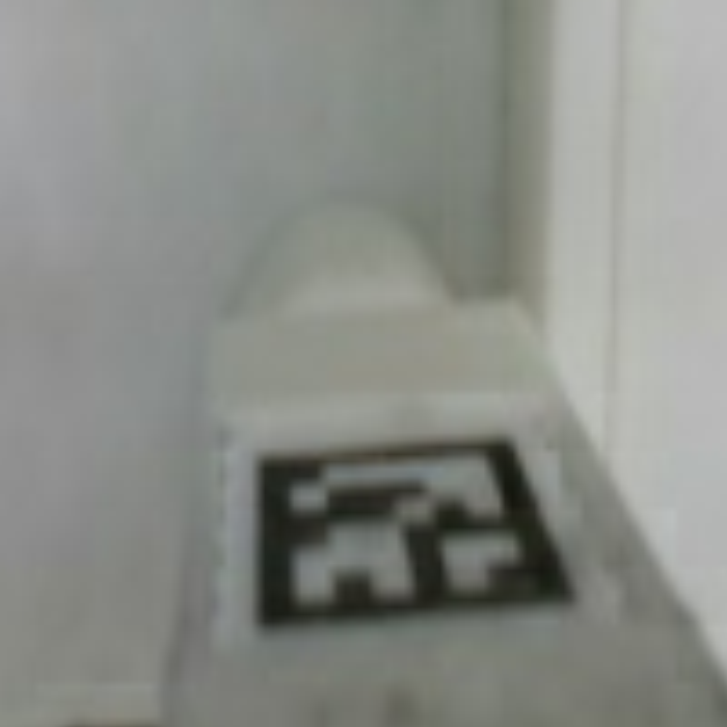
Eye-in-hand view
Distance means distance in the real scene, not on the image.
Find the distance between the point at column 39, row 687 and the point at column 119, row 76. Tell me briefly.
Around 4.5 cm.
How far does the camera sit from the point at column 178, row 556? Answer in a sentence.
It's roughly 14.6 cm from the lens.
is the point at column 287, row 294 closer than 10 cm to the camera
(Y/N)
N
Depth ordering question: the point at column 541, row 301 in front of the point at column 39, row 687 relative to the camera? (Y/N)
Y
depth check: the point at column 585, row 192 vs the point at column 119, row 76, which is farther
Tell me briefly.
the point at column 119, row 76
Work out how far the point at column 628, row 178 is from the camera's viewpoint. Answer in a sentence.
I'd say 11.4 cm.
